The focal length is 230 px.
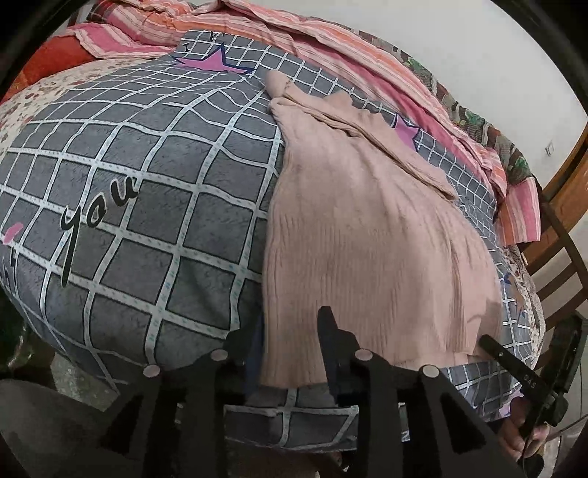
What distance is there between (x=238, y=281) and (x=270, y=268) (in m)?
0.02

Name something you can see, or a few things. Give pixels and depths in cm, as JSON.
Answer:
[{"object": "grey checked quilt", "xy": [121, 205], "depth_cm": 10.4}, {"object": "pink ribbed sweater", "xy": [368, 235], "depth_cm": 15.2}]

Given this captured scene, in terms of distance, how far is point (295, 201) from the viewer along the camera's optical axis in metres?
0.14

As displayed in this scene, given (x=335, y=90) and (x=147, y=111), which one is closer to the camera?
(x=147, y=111)

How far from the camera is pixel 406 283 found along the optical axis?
14.9cm

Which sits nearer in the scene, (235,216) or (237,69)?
(235,216)

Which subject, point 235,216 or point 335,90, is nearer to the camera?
point 235,216

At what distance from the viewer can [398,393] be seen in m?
0.06

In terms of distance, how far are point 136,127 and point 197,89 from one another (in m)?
0.12

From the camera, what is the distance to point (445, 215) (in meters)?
0.23

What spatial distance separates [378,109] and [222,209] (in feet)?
1.62

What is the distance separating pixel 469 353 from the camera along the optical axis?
164 mm

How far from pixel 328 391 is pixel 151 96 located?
0.29m

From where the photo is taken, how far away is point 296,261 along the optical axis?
0.13 m

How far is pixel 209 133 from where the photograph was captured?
0.14 meters

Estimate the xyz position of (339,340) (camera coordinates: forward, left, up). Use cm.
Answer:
(8.8, -2.0, -3.6)

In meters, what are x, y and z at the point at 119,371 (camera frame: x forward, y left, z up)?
(0.076, 0.084, -0.057)

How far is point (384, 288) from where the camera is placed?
5.54 inches
